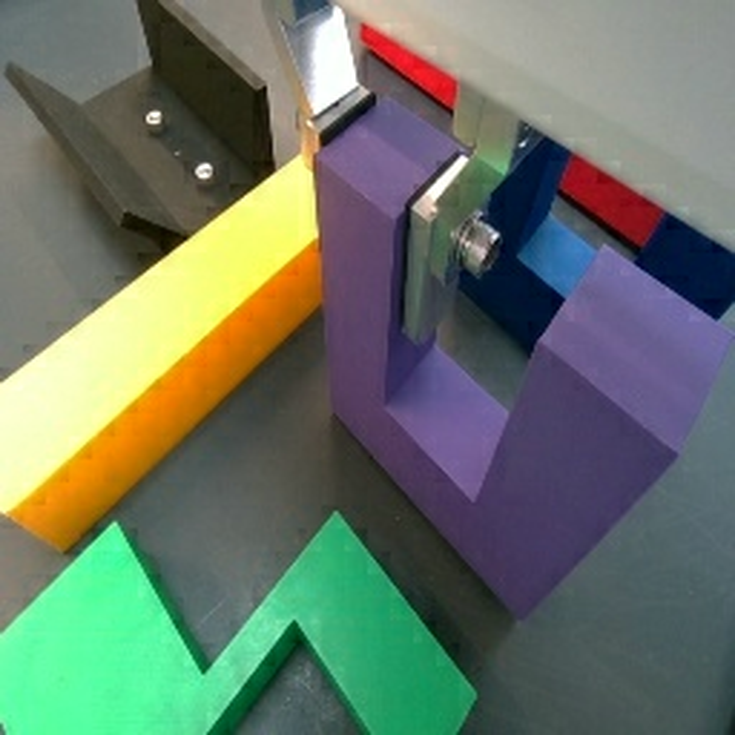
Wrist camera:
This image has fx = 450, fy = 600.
What is the distance between the camera and the spot at pixel (291, 495), in cm?
18.6 centimeters

Give the depth of the spot at pixel (607, 371) relative to the camera. (Unit: cm)
9.6 centimeters

What distance separates the spot at pixel (302, 607) from the camera, in cm?
14.0 centimeters

What's the z-distance of the spot at pixel (575, 417) from the camera, in cm?
10.3 centimeters

In this picture, how far from the camera is the spot at pixel (279, 343), in cm?
21.6 centimeters

Work out how far the spot at pixel (509, 265) is from the camera's viewpoint. (Unit: cm)
20.5 centimeters

Find the distance between the spot at pixel (302, 607) and the spot at pixel (607, 371). (Unit: cm)
10.1 centimeters

does the spot at pixel (469, 601) exceed 9 centimeters in distance from the camera
Yes or no?
yes

